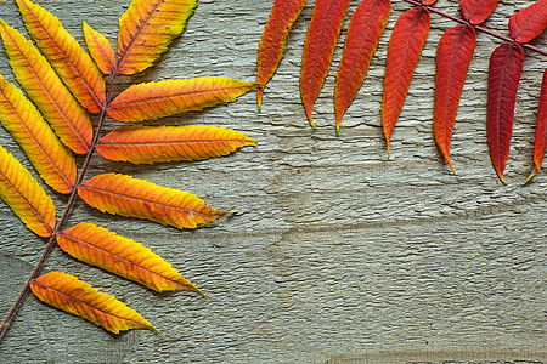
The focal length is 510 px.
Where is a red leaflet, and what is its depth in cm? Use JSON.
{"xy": [451, 81], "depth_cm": 27.0}
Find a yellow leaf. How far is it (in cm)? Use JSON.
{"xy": [122, 257], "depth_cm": 26.8}
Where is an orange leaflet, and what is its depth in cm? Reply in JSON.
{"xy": [170, 143], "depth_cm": 26.9}
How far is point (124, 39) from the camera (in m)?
0.269
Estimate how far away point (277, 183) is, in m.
0.283
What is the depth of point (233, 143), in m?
0.275
